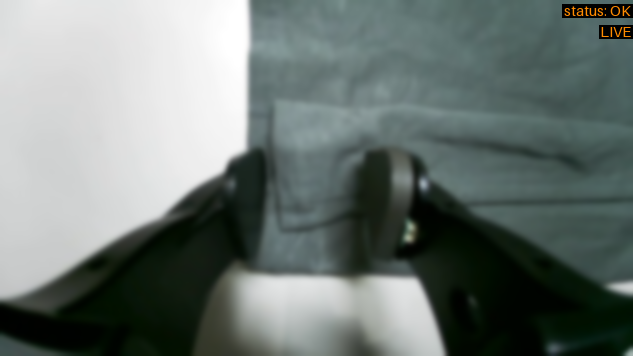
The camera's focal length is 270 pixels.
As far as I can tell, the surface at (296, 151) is 11.9 cm from the camera.
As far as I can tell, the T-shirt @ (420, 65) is 14.0 cm from the camera.
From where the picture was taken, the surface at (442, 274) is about 8.0 cm away.
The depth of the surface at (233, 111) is 13.9 cm.
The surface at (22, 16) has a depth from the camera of 13.3 cm.
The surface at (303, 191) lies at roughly 12.3 cm from the camera.
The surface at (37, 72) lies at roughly 13.6 cm from the camera.
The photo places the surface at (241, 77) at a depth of 13.8 cm.
